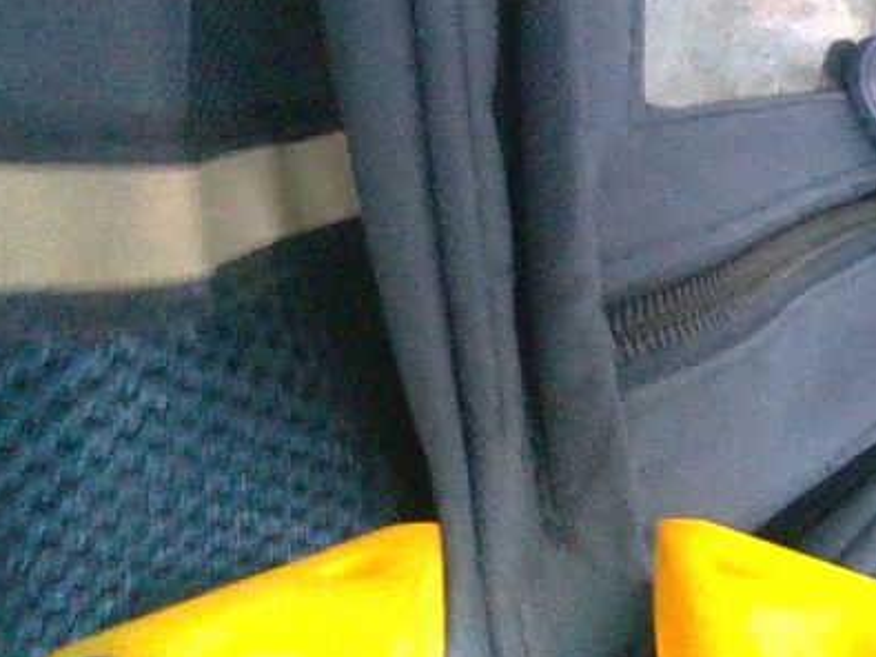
what move, relative to the hand itself, reaches the zipper track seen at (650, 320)
Answer: Right: 1.6 cm, up: 0.7 cm and forward: 4.1 cm.
What move do the gripper fingers need, in their own frame, to reach the bag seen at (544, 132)?
(A) left: 0.0 cm, up: 4.0 cm and forward: 2.7 cm (B) left: 0.0 cm, down: 4.0 cm and forward: 2.7 cm
Answer: A
